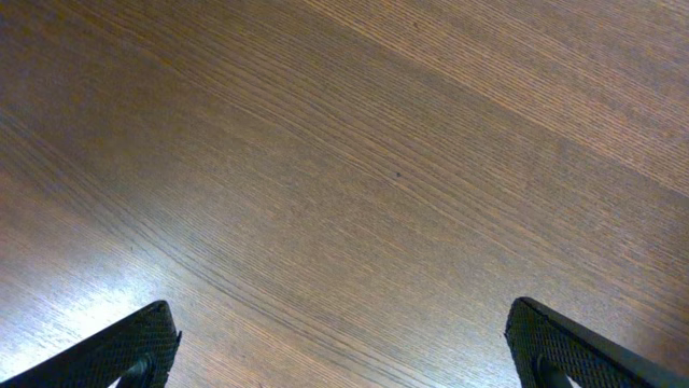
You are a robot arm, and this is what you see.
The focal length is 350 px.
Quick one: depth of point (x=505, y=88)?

Approx. 11.4 inches.

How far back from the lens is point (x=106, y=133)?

Approx. 13.1 inches.

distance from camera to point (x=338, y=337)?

Approx. 12.7 inches.

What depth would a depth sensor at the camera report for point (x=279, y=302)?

Approx. 12.8 inches.

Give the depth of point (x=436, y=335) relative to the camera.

Approx. 12.2 inches.

